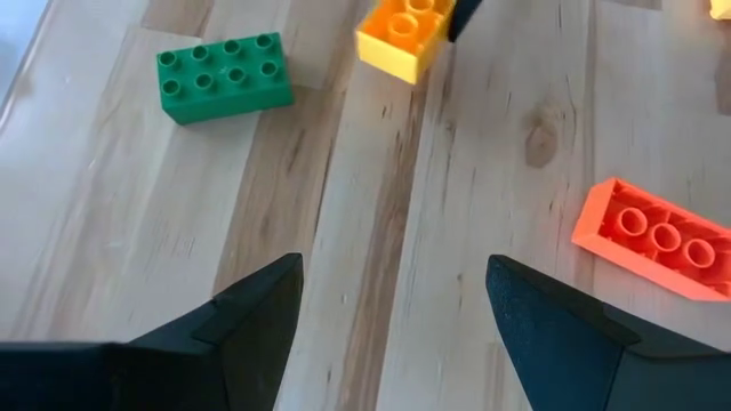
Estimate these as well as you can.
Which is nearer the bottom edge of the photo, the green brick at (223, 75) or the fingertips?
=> the fingertips
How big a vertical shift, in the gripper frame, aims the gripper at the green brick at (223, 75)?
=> 2.2 inches up
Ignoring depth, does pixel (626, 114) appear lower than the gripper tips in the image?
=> no
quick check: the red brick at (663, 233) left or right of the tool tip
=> right
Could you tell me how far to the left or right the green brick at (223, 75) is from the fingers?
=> 3.3 inches left
